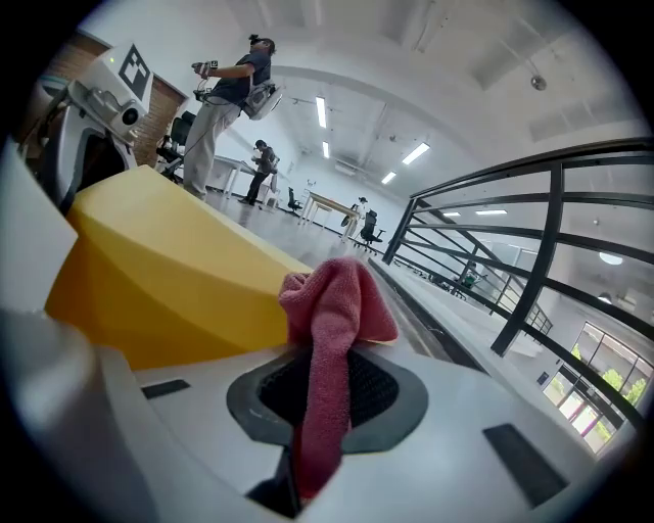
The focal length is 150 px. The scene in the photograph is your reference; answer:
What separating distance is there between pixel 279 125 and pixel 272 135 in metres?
0.41

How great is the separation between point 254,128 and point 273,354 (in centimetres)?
484.6

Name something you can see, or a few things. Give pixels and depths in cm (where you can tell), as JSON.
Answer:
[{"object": "bunched cloth", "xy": [332, 301], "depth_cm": 9.0}, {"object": "bin", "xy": [153, 266]}]

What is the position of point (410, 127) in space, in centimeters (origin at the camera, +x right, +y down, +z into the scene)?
(192.0, -326.8, 278.0)

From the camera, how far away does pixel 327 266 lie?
0.314 ft

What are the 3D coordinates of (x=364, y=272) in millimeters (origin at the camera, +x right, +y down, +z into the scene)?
(22, 7, 99)

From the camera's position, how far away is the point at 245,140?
295.8cm

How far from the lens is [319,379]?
71mm

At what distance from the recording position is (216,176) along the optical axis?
2827mm

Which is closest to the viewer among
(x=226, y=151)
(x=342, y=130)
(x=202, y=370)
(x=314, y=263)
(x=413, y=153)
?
(x=202, y=370)

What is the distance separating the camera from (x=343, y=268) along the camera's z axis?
9.5 cm

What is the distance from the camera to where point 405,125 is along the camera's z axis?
2.79 metres

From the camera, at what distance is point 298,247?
115.7 cm

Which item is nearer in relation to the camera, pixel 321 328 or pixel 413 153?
pixel 321 328

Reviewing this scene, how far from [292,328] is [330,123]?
5.41 metres

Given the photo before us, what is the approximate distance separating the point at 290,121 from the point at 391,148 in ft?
10.99

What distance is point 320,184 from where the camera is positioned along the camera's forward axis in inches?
216.43

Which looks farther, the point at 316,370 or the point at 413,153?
the point at 413,153
